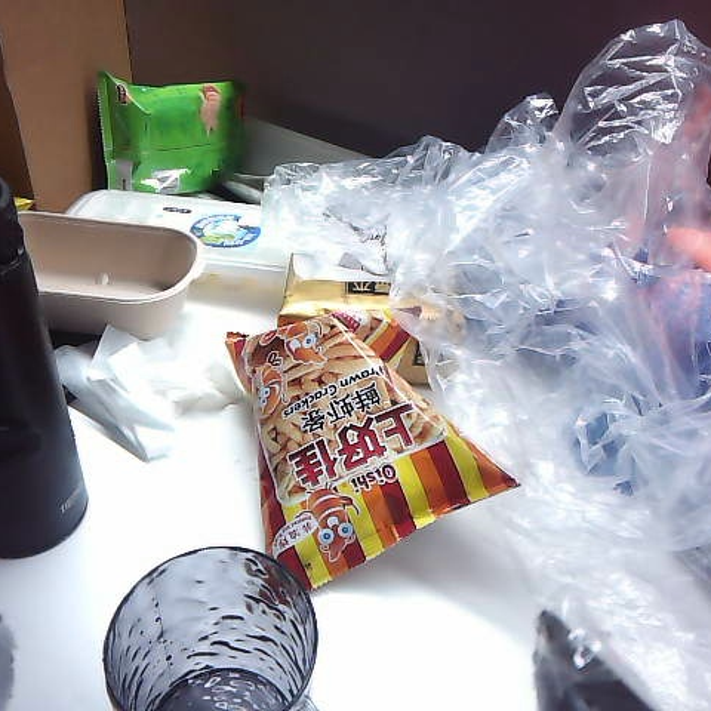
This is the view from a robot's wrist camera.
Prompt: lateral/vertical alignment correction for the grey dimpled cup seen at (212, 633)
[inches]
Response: left by 2.0 inches and down by 7.3 inches

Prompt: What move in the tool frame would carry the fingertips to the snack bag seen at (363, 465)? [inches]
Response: right by 0.7 inches, down by 6.7 inches and forward by 9.0 inches

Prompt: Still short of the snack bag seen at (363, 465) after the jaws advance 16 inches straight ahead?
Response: no

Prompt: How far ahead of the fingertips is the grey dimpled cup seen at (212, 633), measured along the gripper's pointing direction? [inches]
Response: 5.2 inches

